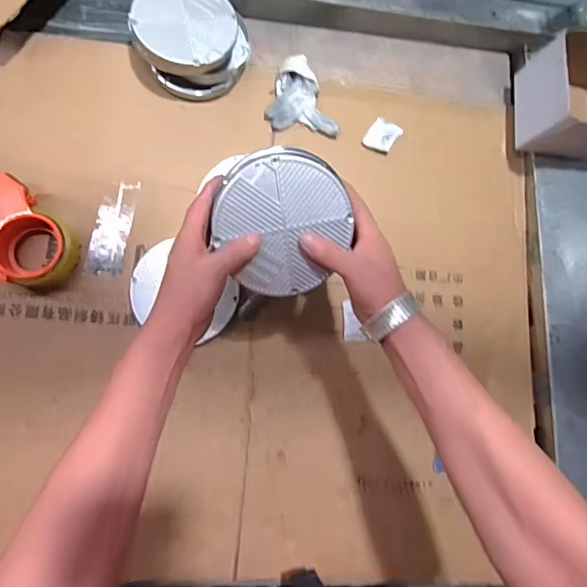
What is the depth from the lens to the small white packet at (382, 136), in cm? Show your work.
Opposite edges: (392, 122), (372, 150)
Actual size across the view ~ 5.4 cm
Size in the image = sqrt((392 - 372)**2 + (150 - 122)**2) = 34 px
Focal length ~ 470 px
Distance from the camera = focal length * actual size / size in the image = 470 * 5.4 / 34 = 74.6 cm
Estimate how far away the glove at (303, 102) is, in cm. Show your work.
Opposite edges: (288, 57), (335, 138)
Actual size across the view ~ 14.1 cm
Size in the image = sqrt((335 - 288)**2 + (138 - 57)**2) = 94 px
Distance from the camera = focal length * actual size / size in the image = 470 * 14.1 / 94 = 70.5 cm
